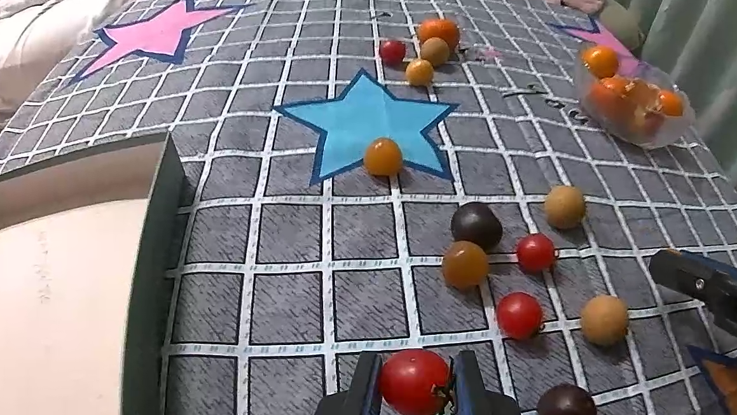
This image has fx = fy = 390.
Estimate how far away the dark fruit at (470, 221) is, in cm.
20.2
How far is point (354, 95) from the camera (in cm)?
27.5
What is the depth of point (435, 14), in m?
0.388
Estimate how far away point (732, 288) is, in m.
0.118
